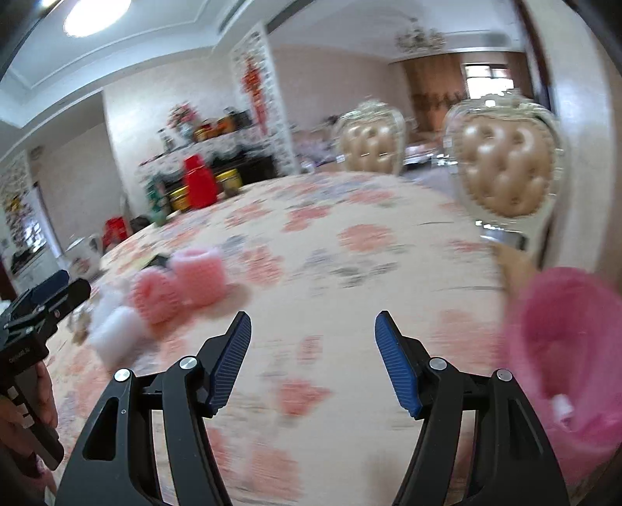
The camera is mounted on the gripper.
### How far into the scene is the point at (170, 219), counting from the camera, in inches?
Around 37.6 inches

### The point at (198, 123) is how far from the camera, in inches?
Around 94.3 inches

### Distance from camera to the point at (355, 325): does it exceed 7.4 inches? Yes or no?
Yes

